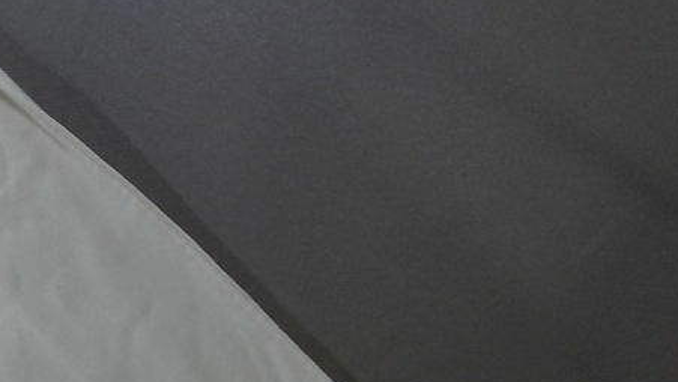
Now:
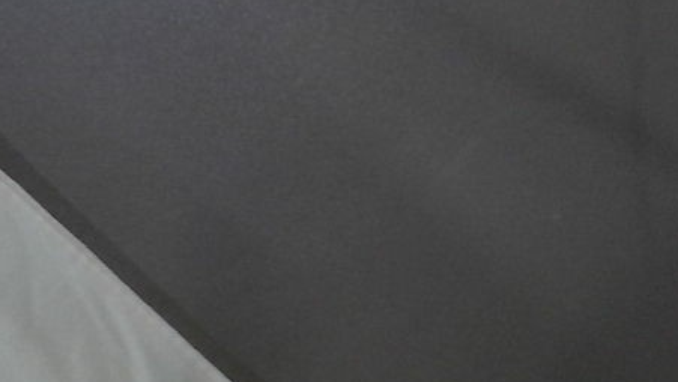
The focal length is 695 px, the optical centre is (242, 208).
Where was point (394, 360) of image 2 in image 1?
out of view
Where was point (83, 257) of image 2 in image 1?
[247, 306]
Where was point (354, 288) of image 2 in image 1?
[494, 349]
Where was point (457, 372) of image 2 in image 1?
out of view
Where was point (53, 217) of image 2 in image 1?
[220, 268]
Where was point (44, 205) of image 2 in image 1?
[212, 257]
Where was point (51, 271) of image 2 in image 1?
[218, 316]
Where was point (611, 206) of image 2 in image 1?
out of view
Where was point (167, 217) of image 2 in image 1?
[324, 275]
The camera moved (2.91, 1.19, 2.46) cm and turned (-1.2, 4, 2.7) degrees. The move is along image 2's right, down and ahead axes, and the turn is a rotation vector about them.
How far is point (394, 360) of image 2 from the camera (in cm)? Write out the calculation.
Same point in image 1: out of view, so can't triangulate
Depth by eye: about 16.3 cm
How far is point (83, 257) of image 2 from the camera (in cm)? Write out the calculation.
Same point in image 1: (247, 306)
Lens distortion: small
With the camera's turn undone = (247, 306) rotated by (1.2, -4, -2.7) degrees = (203, 292)
Shift in x = 203 - 83 = 120 px
Pixels from centre = 203 - 242 = -39 px
Depth = (focal length * move right - pixels from centre * move ahead) / shift = (695 * 2.91 - (-39) * 2.46) / 120 = (2022.45 - (-95.94)) / 120 = 2118.39 / 120 = 17.7 cm
